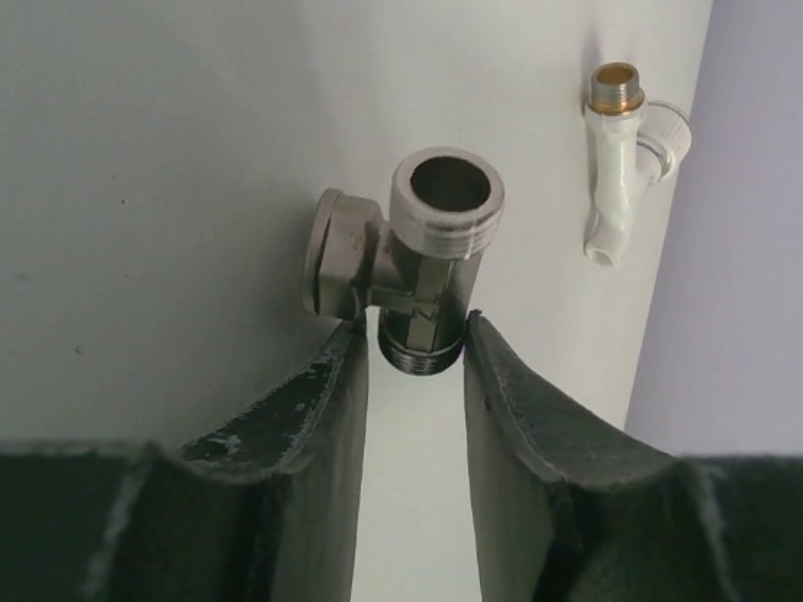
<question>Would the claim 'the grey metal T-shaped faucet fitting at (421, 254) sits to the left of the white plastic tap at (623, 160) from the camera's view' be accurate?
a. yes b. no</question>
<answer>a. yes</answer>
<question>If an ultrasonic sensor beside the lens pinged both, which echo would return first: the white plastic tap at (623, 160) or the grey metal T-shaped faucet fitting at (421, 254)?
a. the white plastic tap b. the grey metal T-shaped faucet fitting</question>
<answer>b. the grey metal T-shaped faucet fitting</answer>
<question>Suppose a radar at the camera lens pinged once. Would the echo off the grey metal T-shaped faucet fitting at (421, 254) arrive after the echo off the white plastic tap at (623, 160)?
a. no b. yes</question>
<answer>a. no</answer>
<question>With y measured upward from the image's bottom edge, which of the grey metal T-shaped faucet fitting at (421, 254) or the white plastic tap at (623, 160) comes first when sorting by y descending?
a. the grey metal T-shaped faucet fitting b. the white plastic tap</question>
<answer>b. the white plastic tap</answer>
